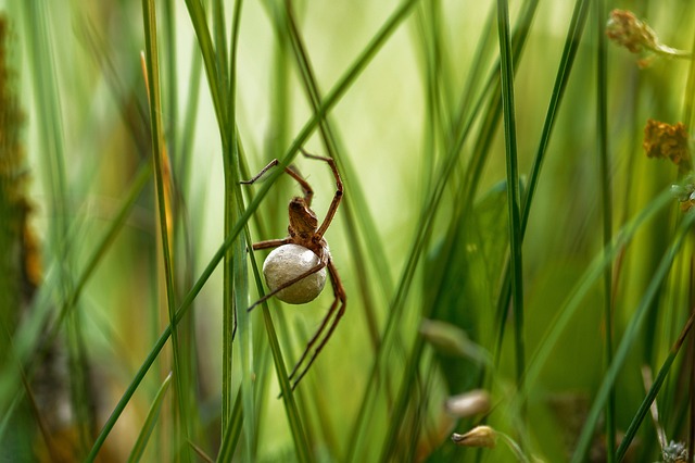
From the viewpoint of this photo, the spot at x=345, y=336 is 26.8 cm away.
Along the camera's viewing axis, the spider seen at x=319, y=247 is 20.0 cm out.
From the viewpoint of this photo, the yellow plant bud seen at x=477, y=437 is 16.7 cm away.
Seen from the camera, the spot at x=553, y=185 lies at a depth of 27.2 cm.
As the crow flies, the spider seen at x=319, y=247 to the spot at x=495, y=295 is 3.0 cm.
The distance from the camera to the spot at x=495, y=295 comes out to 19.5 cm.
Judging by eye, the spot at x=456, y=280 is 20.4 cm from the camera.
In the real scene, the spot at x=456, y=280 and the yellow plant bud seen at x=477, y=437 are separated by 4.2 cm, point to point.
